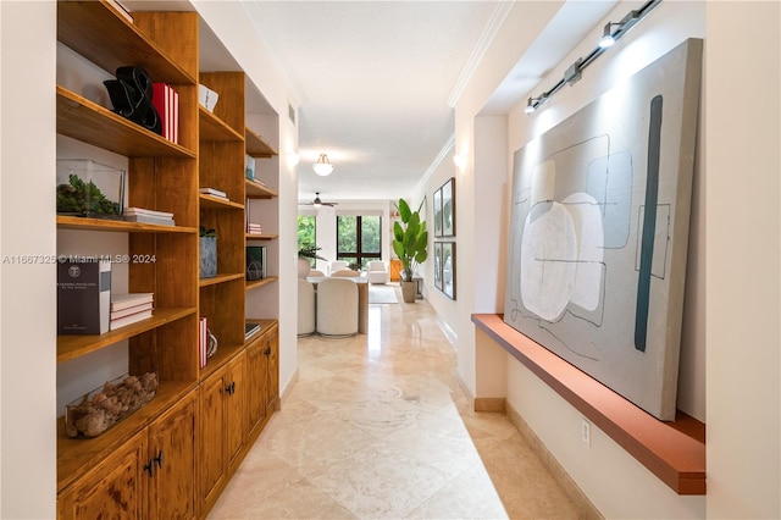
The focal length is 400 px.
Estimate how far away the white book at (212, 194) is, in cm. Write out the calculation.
Edge pixels: (199, 189), (227, 197)
Real size ≈ 15.8 cm
Apparent size = √((227 − 199)² + (197 − 189)²) = 29 px
Depth = focal length × real size / apparent size = 400 × 15.8 / 29 = 217.9 cm
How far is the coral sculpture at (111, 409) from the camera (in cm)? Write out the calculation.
Edge pixels: (65, 430), (157, 375)
Real size ≈ 38.0 cm
Apparent size = √((157 − 65)² + (430 − 375)²) = 107 px
Depth = focal length × real size / apparent size = 400 × 38.0 / 107 = 142.1 cm
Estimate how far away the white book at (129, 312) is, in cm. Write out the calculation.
Edge pixels: (110, 316), (152, 305)
Real size ≈ 16.5 cm
Apparent size = √((152 − 110)² + (316 − 305)²) = 43 px
Depth = focal length × real size / apparent size = 400 × 16.5 / 43 = 153.5 cm
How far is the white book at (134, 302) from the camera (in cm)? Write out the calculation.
Edge pixels: (111, 304), (153, 294)
Real size ≈ 16.6 cm
Apparent size = √((153 − 111)² + (304 − 294)²) = 43 px
Depth = focal length × real size / apparent size = 400 × 16.6 / 43 = 154.4 cm
